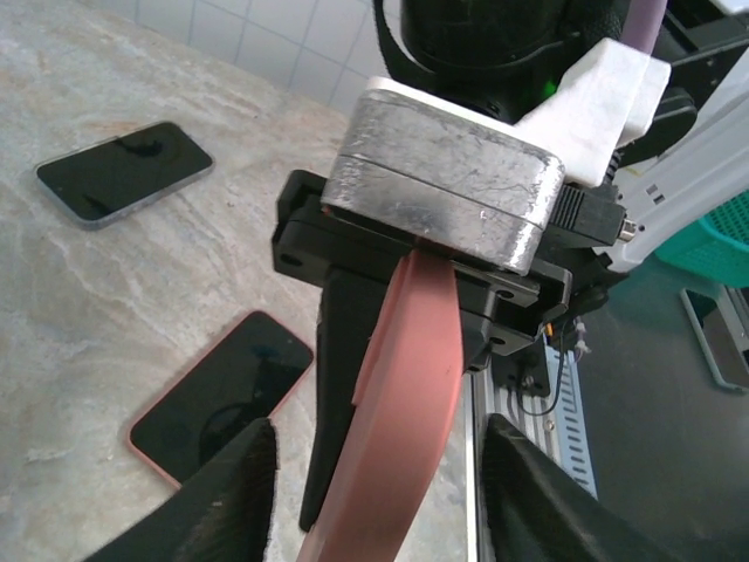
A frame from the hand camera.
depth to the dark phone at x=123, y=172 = 42.1 cm
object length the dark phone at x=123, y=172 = 14.6 cm
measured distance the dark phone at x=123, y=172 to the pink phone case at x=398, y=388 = 44.4 cm
